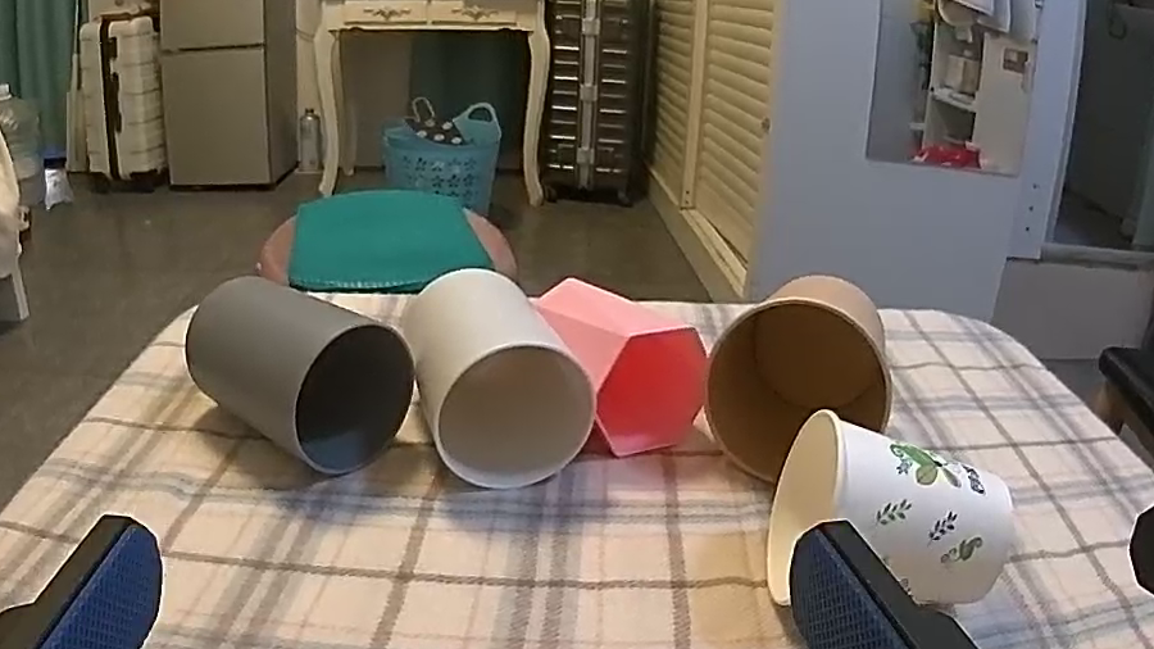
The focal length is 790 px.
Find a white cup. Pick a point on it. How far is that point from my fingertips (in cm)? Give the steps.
Where the fingertips would meet: at (471, 510), depth: about 13.1 cm
White cup: at (504, 389), depth: about 32.9 cm
Forward = object depth - fingertip depth = 32.9 - 13.1 = 19.8 cm
Right of the fingertips: about 1.4 cm
Down from the fingertips: about 0.1 cm
Straight-line distance = sqrt(forward^2 + right^2 + down^2) = sqrt(19.8^2 + 1.4^2 + 0.1^2) = 19.8 cm
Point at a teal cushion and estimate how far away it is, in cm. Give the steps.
Pixel: (369, 239)
Edge pixels: (294, 241), (480, 241)
Span in the image = 480 - 294 = 186 px
True span: about 18.9 cm
Distance from the camera = focal length * true span / span in the image = 790 * 18.9 / 186 = 80.3 cm
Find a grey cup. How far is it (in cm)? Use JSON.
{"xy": [298, 366], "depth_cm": 32.1}
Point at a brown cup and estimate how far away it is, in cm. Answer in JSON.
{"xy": [804, 348], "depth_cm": 34.3}
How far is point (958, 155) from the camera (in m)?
1.407
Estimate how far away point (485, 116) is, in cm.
235.9
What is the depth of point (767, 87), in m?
1.485
